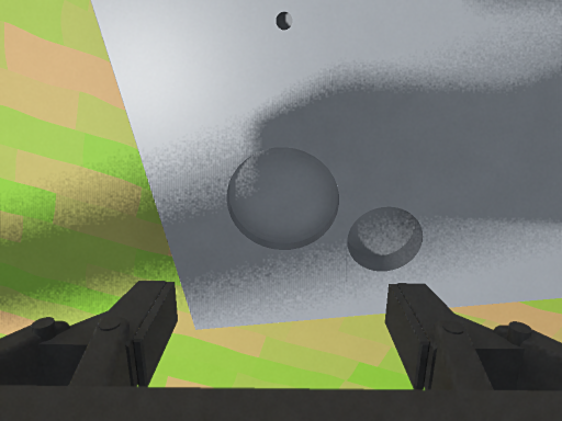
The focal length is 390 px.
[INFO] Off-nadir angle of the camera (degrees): 26
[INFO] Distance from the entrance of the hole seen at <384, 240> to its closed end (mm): 14
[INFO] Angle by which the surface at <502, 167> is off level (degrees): 0
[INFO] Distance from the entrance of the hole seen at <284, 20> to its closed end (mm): 8
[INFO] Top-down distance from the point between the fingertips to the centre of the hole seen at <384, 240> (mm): 49
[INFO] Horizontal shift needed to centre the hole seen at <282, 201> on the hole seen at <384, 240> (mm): 52
